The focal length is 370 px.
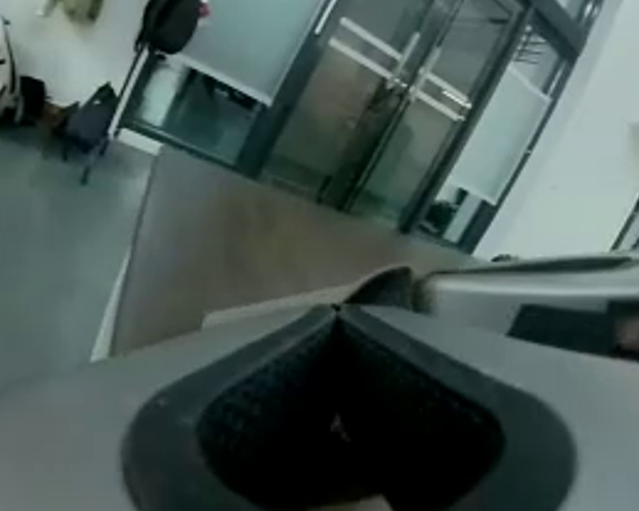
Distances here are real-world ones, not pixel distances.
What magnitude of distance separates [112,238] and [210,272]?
136.7 centimetres

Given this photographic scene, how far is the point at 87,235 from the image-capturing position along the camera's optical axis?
1.42 metres

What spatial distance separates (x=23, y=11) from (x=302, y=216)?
6.903 ft

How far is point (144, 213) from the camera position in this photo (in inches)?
15.32

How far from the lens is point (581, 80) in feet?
9.52

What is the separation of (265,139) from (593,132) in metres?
3.29

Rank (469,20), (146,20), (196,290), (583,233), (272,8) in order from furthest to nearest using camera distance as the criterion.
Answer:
(583,233) > (469,20) > (272,8) > (146,20) > (196,290)

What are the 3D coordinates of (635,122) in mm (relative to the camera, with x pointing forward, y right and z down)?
(3262, 3584, -1220)

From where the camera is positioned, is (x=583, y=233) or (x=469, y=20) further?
(x=583, y=233)

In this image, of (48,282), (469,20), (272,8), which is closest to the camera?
(48,282)

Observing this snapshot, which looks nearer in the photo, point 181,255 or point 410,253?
point 181,255

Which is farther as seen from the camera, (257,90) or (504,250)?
(504,250)

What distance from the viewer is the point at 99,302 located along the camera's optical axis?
1.22 meters

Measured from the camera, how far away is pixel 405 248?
2.444 feet

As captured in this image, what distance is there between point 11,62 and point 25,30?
0.38m

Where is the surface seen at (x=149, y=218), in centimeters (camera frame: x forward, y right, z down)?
(38.6, -18.2, -3.2)

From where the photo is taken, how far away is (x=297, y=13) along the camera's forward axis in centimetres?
213.5

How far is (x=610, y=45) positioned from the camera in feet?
8.77

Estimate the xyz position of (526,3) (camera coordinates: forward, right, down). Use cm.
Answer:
(245.8, 185.6, -205.9)

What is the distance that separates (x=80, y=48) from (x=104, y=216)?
1008 mm

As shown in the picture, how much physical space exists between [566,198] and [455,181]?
4.388ft

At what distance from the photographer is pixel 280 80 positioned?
7.809 ft

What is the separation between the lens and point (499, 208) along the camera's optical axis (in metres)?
3.61
